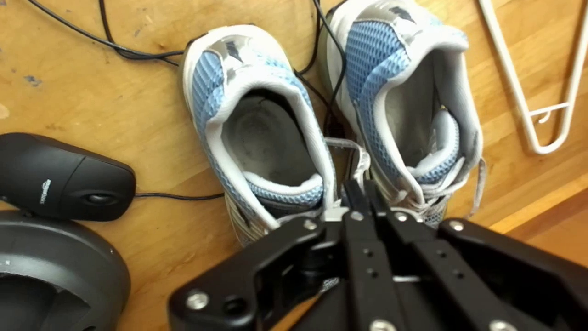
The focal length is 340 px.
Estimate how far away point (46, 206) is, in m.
0.254
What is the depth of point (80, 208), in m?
0.264
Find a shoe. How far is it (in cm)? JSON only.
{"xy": [405, 100], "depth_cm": 26.7}
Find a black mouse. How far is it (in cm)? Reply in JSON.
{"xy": [64, 183], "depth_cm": 25.0}
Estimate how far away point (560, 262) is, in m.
0.100
